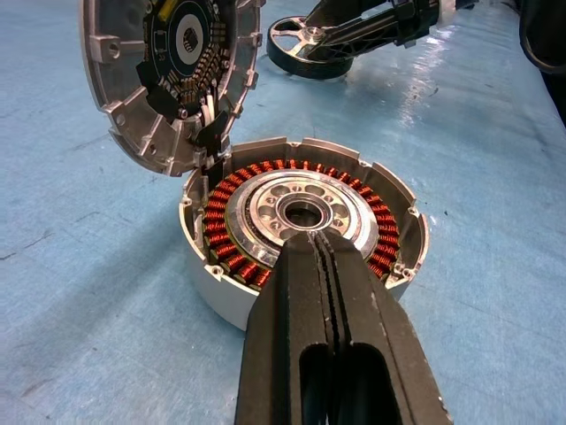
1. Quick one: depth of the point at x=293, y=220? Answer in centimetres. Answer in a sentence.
Looking through the camera, the point at x=293, y=220 is about 14.5 cm away.
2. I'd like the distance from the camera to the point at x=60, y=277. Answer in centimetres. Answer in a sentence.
Seen from the camera, the point at x=60, y=277 lies at a depth of 13.5 cm.
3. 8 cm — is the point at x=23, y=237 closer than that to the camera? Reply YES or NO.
NO
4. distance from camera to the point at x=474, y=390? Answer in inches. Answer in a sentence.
The point at x=474, y=390 appears at a camera distance of 4.8 in.
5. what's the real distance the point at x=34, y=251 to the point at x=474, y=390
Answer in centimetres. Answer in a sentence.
Measured in 3D, the distance from the point at x=34, y=251 to the point at x=474, y=390 is 17.8 cm.
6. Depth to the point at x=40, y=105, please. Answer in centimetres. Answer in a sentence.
The distance from the camera to the point at x=40, y=105 is 22.5 cm.
